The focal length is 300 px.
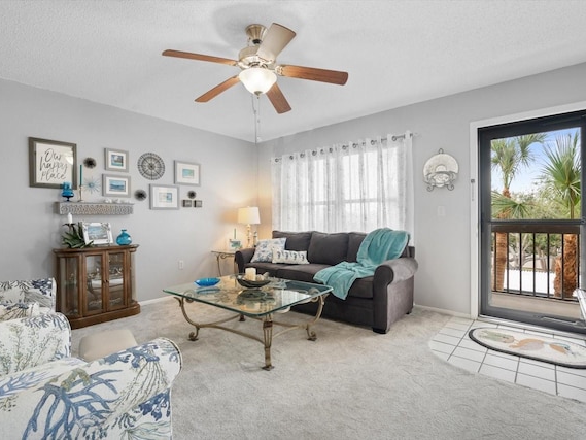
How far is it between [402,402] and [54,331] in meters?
1.89

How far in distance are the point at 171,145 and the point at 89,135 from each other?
103 centimetres

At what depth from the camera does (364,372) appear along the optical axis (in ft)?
7.20

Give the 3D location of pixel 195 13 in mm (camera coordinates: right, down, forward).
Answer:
(-672, -1412, 2071)

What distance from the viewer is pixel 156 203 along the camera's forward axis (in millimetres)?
4163

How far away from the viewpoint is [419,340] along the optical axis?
276cm

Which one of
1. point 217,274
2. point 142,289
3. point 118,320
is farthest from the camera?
point 217,274

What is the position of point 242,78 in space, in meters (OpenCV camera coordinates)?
(-0.37, -1.04, 2.23)

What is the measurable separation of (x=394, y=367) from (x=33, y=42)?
12.4 feet

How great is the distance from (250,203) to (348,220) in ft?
6.39

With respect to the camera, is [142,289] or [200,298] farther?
[142,289]

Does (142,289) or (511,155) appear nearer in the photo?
(511,155)

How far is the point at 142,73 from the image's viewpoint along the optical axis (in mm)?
2921

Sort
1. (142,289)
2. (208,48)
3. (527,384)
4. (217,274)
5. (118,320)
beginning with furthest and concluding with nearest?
1. (217,274)
2. (142,289)
3. (118,320)
4. (208,48)
5. (527,384)

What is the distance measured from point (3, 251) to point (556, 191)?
5639mm

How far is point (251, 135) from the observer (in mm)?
5147

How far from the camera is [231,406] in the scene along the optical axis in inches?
71.5

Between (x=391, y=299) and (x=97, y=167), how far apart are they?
3.70 meters

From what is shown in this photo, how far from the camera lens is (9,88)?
9.93ft

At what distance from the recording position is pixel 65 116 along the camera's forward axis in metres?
3.39

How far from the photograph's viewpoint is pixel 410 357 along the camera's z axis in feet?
7.97

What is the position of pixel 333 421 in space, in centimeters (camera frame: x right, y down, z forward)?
(22, 111, 167)

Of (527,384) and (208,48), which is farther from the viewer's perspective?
(208,48)
